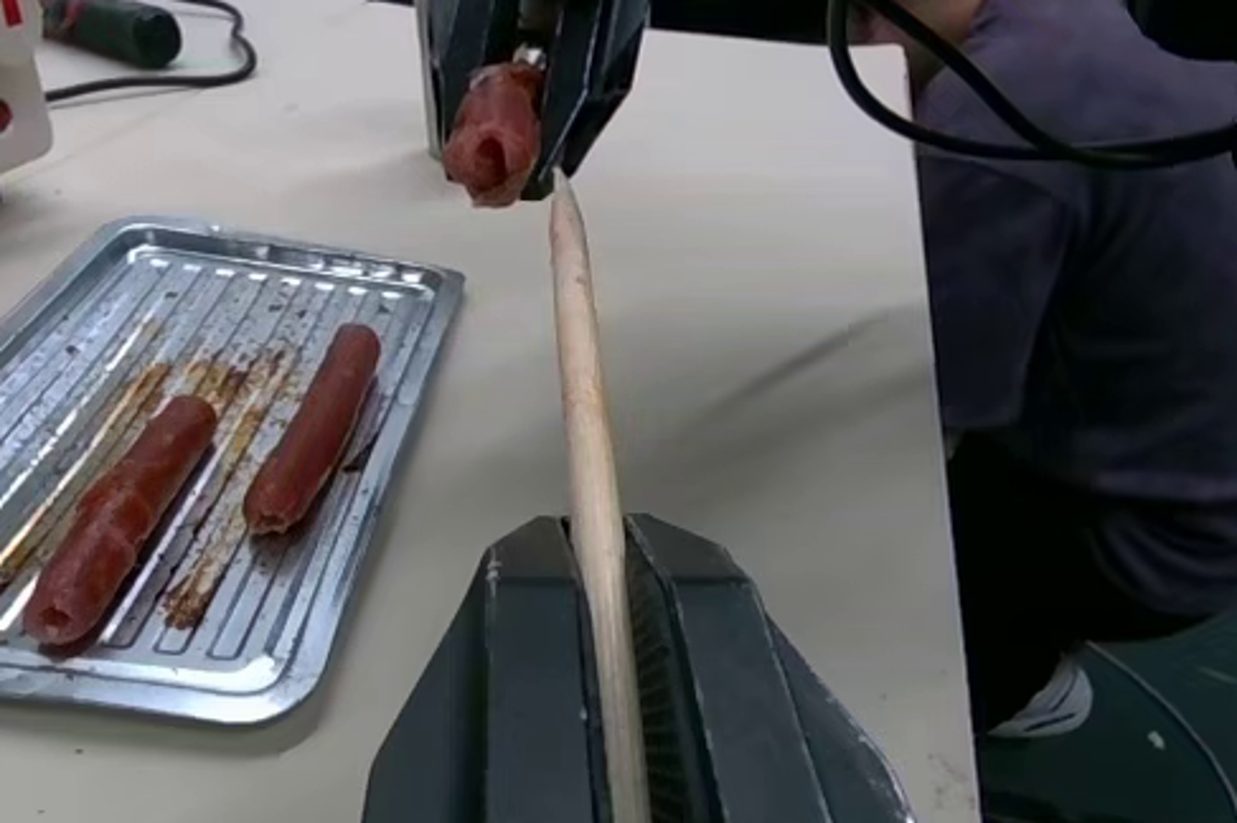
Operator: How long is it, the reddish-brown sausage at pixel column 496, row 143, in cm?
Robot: 2.4
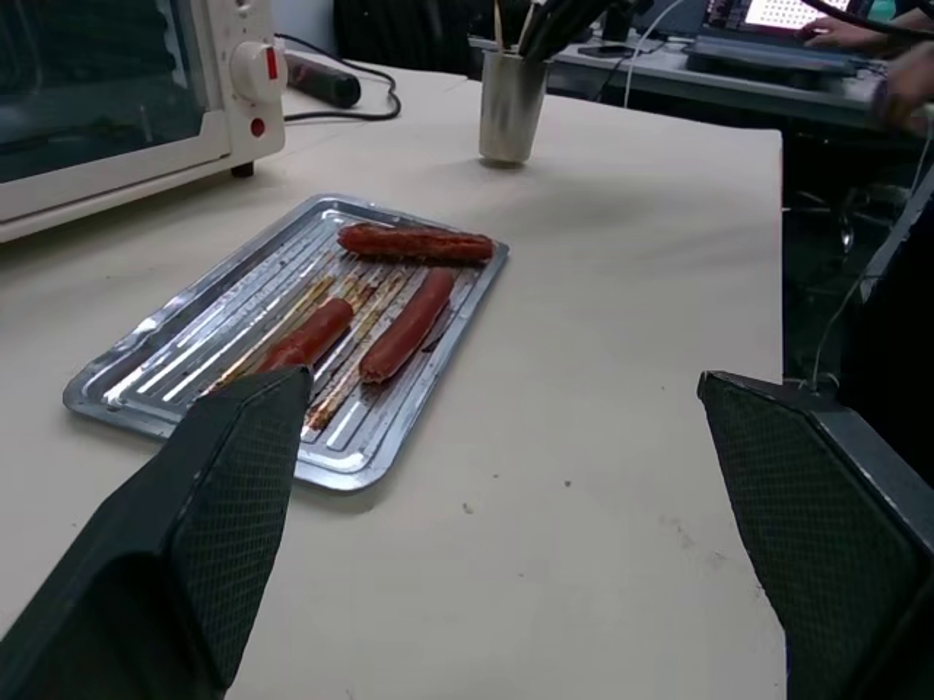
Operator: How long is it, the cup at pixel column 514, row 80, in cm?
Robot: 8.6
